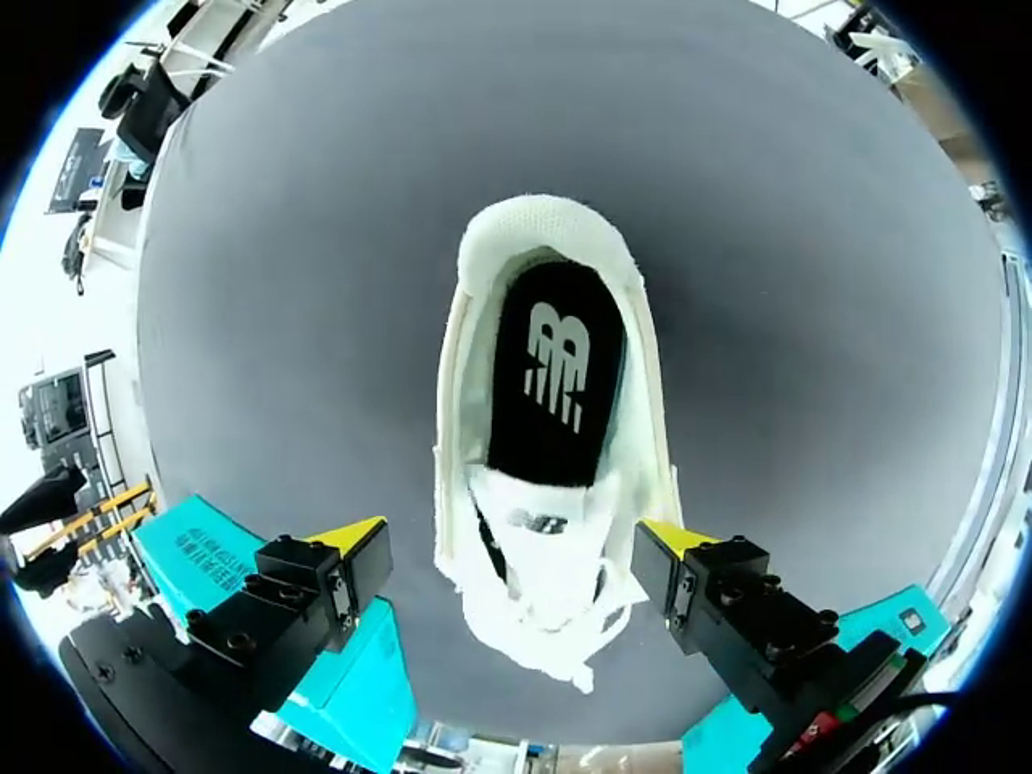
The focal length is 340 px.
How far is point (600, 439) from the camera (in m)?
0.158
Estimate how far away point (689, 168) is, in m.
0.155
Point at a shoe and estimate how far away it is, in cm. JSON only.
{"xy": [553, 458], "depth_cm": 16.8}
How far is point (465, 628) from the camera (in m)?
0.261
